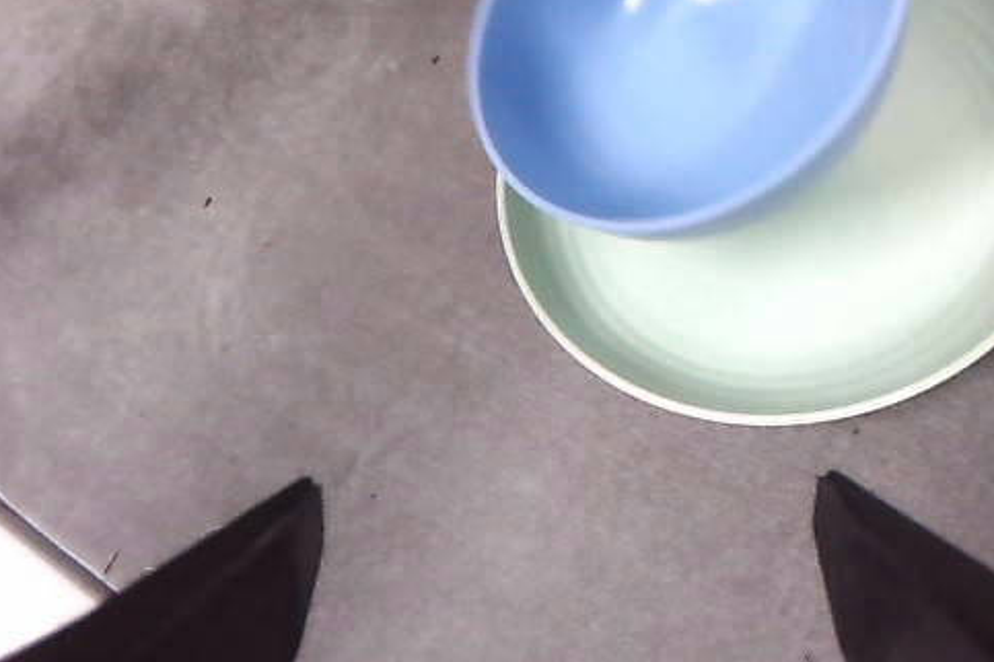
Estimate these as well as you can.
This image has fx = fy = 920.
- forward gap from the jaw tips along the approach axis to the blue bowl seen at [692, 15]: 23.6 centimeters
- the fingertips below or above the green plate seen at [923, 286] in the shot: below
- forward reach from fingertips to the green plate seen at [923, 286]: 17.9 centimeters
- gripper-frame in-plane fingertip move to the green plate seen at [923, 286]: right by 11.6 centimeters / down by 3.9 centimeters
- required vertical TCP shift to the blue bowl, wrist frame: up by 4.2 centimeters
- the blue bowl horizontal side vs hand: right
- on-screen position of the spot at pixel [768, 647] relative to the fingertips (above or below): below
